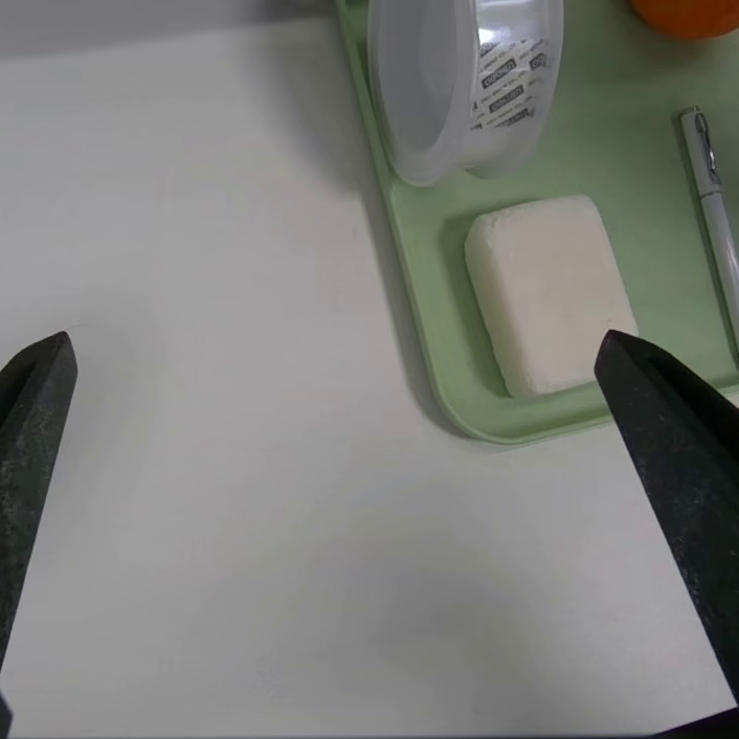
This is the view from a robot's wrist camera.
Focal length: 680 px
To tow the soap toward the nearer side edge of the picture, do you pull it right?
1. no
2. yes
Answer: 2
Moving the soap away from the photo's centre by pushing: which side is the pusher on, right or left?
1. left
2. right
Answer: 1
